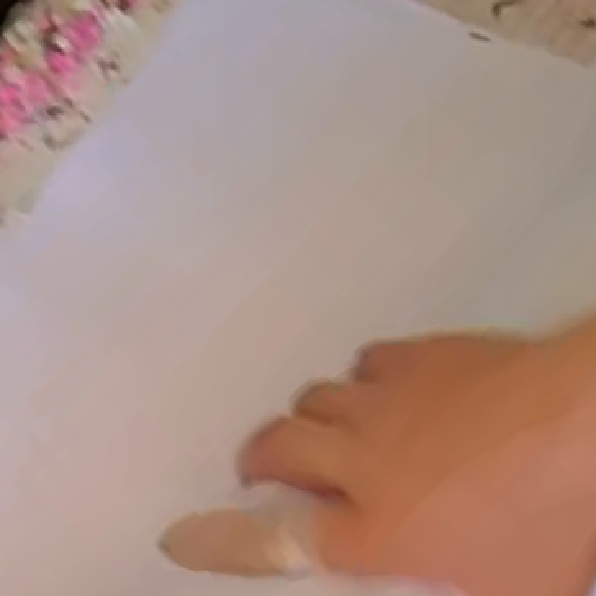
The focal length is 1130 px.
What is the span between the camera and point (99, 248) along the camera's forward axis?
20.62 inches

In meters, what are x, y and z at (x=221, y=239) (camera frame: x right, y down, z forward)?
(-0.034, -0.027, 0.518)

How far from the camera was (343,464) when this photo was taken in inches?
15.80

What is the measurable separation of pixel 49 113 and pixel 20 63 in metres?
0.040

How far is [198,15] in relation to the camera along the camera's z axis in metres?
0.641

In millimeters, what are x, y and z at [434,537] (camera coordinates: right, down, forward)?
(44, 76, 369)

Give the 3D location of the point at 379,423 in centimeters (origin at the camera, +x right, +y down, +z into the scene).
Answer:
(2.9, 4.4, 40.4)

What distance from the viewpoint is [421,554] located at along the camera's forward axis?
0.370 meters

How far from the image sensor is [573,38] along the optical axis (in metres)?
0.644

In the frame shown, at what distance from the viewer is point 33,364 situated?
0.506m

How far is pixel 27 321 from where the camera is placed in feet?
1.691

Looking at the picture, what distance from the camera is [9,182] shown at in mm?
589

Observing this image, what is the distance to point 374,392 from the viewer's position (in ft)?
1.365
